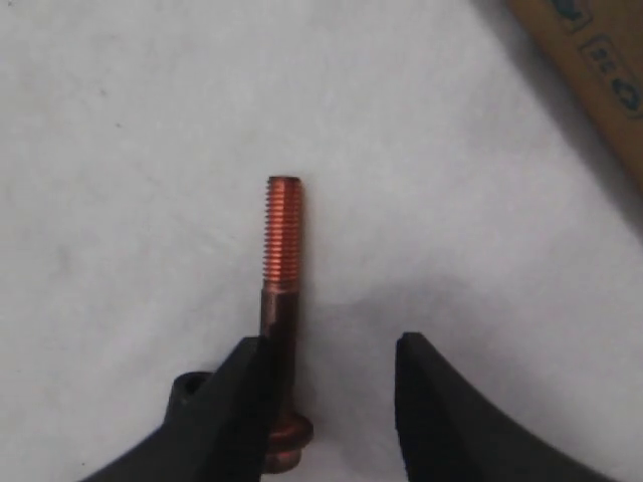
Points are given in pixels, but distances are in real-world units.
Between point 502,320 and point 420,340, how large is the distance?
2.9 cm

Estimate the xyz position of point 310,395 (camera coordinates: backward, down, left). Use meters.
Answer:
(-0.132, 0.047, 0.005)

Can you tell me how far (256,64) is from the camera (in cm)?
12.0

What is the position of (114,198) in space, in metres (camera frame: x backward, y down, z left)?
(-0.127, -0.005, 0.055)

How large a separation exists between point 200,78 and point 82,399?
9.1 cm

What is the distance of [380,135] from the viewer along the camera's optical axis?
121mm

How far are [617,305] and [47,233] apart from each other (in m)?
0.146

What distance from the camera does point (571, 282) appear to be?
124 mm

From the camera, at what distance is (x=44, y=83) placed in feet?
0.404

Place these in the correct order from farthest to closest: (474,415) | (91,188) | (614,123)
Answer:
1. (91,188)
2. (614,123)
3. (474,415)

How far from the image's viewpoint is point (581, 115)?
0.389 ft

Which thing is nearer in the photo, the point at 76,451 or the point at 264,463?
the point at 264,463

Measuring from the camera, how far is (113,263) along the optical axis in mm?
129

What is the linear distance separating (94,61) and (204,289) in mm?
63

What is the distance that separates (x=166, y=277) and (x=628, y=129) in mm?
113

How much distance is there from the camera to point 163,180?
0.125 metres

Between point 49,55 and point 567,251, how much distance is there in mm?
136

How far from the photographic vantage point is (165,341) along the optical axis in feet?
0.432

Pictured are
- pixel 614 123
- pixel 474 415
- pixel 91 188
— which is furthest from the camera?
pixel 91 188

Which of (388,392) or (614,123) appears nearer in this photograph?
(614,123)

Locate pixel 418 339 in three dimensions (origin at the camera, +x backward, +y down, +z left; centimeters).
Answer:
(-11.1, 2.7, -2.0)

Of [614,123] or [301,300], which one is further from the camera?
[301,300]

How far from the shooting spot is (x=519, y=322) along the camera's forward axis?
127 mm
